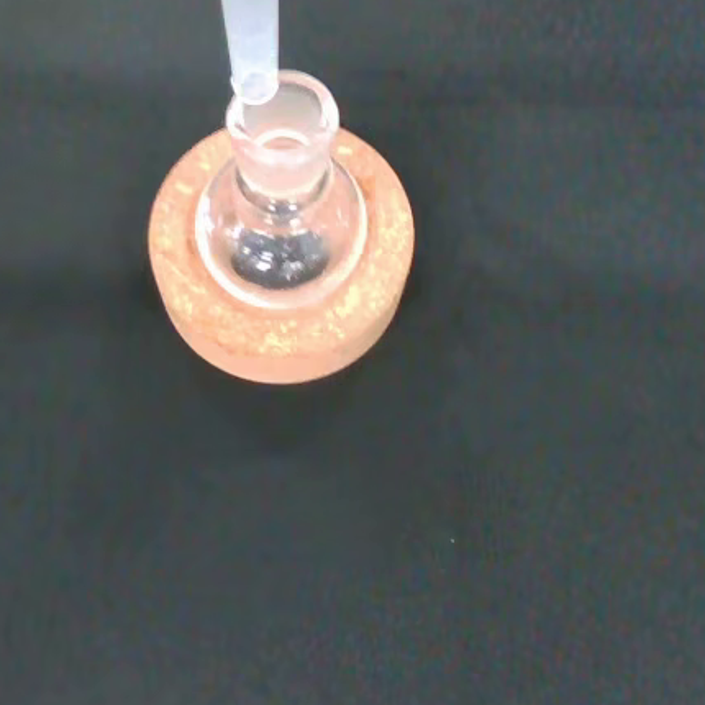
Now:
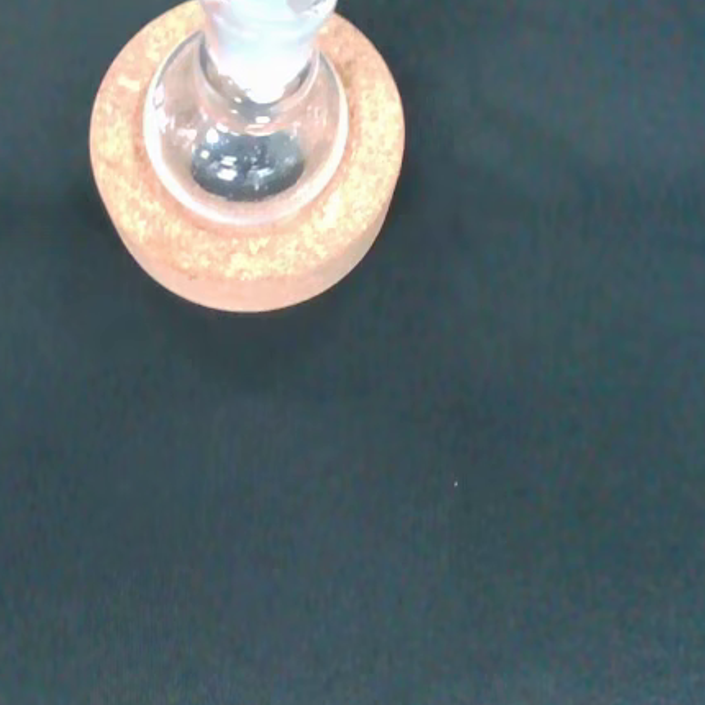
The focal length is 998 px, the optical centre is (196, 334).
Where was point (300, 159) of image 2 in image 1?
[325, 256]
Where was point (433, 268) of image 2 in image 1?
[437, 354]
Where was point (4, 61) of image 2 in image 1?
[75, 164]
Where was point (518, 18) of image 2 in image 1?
[515, 146]
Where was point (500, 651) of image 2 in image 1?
[488, 692]
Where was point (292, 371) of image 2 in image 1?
[312, 437]
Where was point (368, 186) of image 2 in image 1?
[381, 280]
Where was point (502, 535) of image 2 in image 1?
[492, 589]
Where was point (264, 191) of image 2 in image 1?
[295, 281]
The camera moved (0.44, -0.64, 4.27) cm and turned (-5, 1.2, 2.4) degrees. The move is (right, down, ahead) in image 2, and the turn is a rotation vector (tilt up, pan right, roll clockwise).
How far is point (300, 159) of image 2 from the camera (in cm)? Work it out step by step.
In image 1: (325, 256)
Lens distortion: small
Without the rotation = (325, 256) rotated by (5, -1.2, -2.4) degrees = (300, 163)
Shift in y = 163 - 159 = 4 px, too small to triangulate
Depth ≈ 24.3 cm
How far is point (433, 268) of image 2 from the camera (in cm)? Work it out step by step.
In image 1: (437, 354)
Lens distortion: small
Without the rotation = (437, 354) rotated by (5, -1.2, -2.4) degrees = (414, 257)
Shift in x = 414 - 433 = -19 px
Pixels from centre = 414 - 196 = 218 px
Depth = (focal length * move right - pixels from centre * move ahead) / shift = (998 * 0.44 - 218 * 4.27) / (-19) = (439.12 - 930.86) / (-19) = -491.74 / (-19) = 25.9 cm
